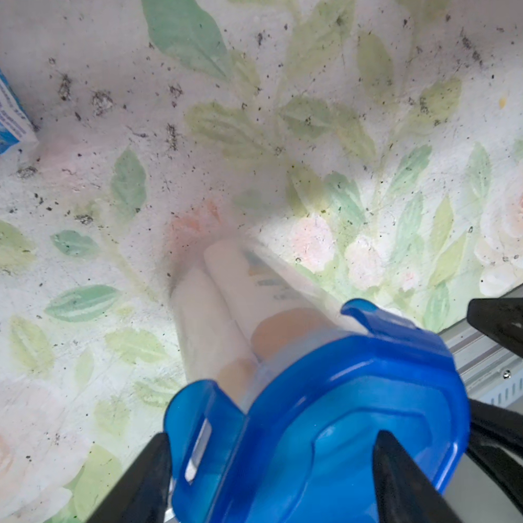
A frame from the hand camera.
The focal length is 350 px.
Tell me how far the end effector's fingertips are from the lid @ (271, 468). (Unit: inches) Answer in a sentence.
Measured from the fingertips, the lid @ (271, 468) is 0.2 inches away.
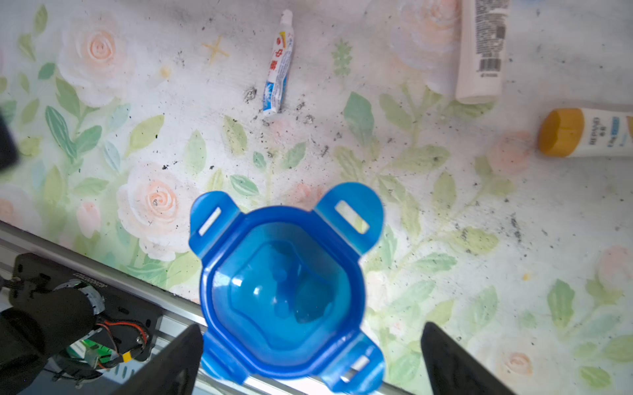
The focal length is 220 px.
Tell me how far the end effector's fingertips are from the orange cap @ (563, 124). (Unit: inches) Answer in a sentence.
Measured from the fingertips, the orange cap @ (563, 124) is 11.5 inches away.
